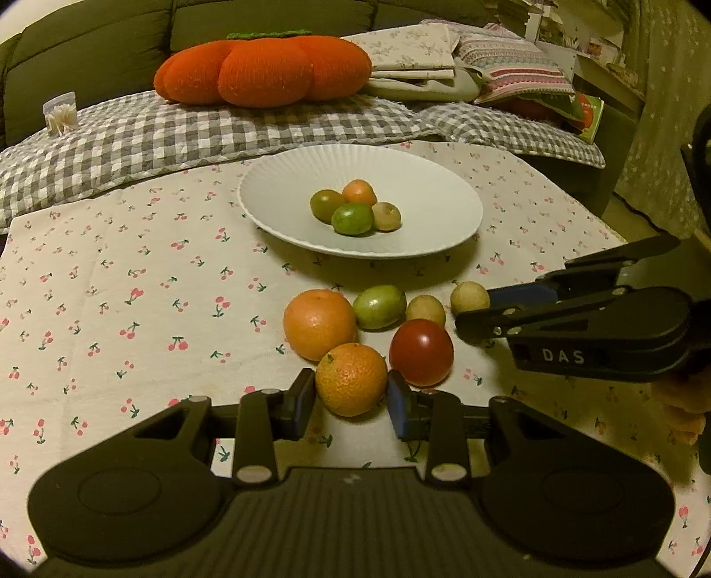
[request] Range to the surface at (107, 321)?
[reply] Approximately 0.194 m.
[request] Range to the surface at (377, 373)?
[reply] Approximately 0.143 m.
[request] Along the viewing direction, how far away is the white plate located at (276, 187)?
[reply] Approximately 0.288 m.
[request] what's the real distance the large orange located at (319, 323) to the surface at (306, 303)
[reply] Approximately 0.014 m.
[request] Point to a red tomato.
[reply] (421, 351)
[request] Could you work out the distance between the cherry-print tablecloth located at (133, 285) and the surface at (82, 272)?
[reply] Approximately 0.071 m.
